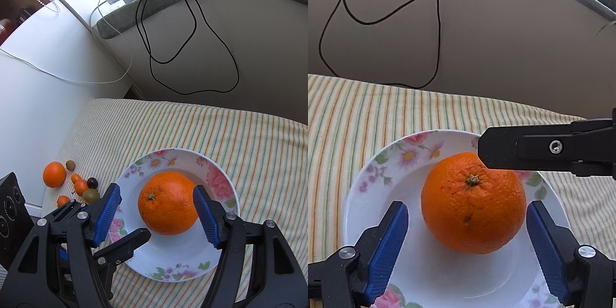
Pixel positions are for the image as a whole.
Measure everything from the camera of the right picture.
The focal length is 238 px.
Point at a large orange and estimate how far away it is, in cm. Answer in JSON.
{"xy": [473, 202], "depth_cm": 13.8}
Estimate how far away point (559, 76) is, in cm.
52.8
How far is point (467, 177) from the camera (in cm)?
14.8
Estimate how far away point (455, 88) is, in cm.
52.6
